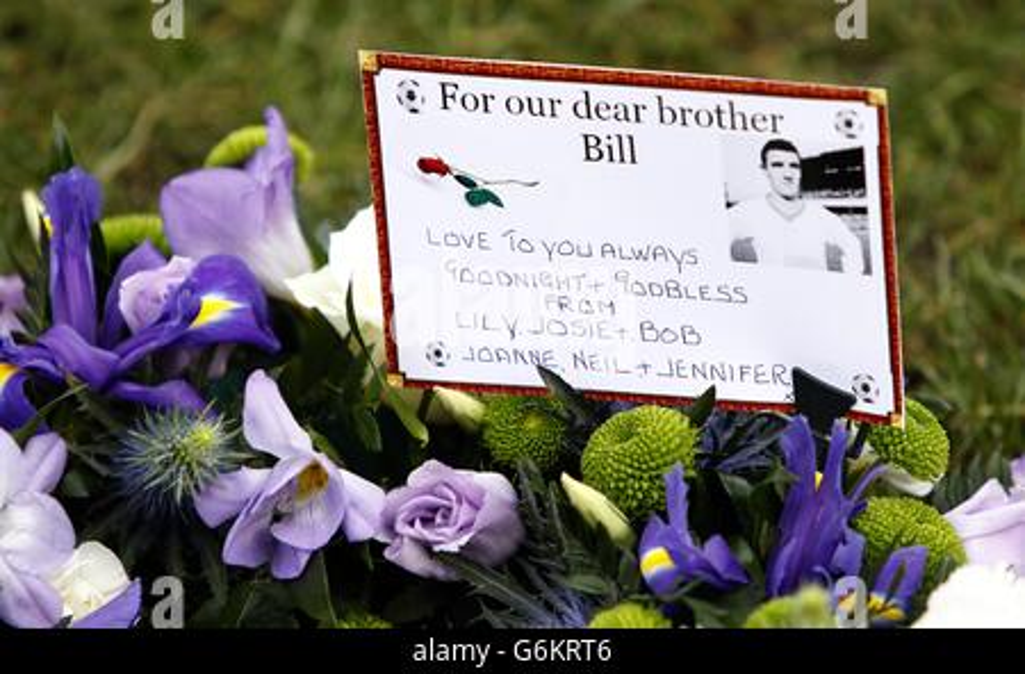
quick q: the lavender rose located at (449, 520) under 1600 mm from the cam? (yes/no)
yes
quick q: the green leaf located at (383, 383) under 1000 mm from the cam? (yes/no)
yes
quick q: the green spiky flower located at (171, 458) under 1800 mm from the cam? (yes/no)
yes
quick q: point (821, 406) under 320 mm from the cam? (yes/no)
no
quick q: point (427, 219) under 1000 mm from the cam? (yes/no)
yes
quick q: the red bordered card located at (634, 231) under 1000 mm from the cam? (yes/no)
yes
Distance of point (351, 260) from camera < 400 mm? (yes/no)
no
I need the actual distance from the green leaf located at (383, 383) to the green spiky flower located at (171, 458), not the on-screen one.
70 mm
